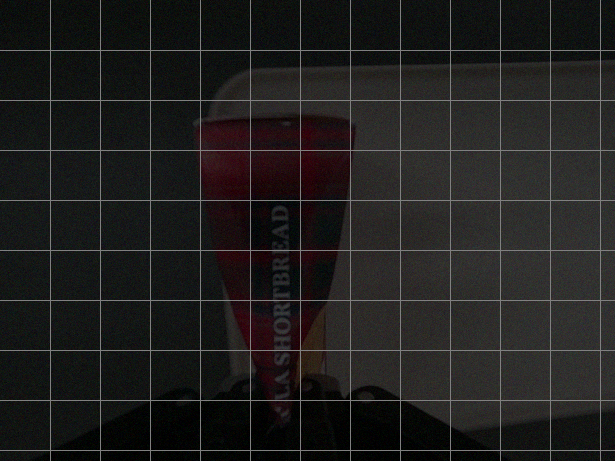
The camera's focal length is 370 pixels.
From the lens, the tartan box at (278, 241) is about 0.094 m away.
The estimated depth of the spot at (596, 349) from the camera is 0.293 m.
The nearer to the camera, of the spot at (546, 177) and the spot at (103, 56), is the spot at (103, 56).
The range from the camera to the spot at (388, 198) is 0.258 m.
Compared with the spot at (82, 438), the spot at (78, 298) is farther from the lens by 0.151 m.
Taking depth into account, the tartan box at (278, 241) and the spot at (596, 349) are 0.320 m apart.
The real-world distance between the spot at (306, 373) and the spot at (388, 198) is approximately 0.162 m.
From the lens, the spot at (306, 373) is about 0.123 m away.
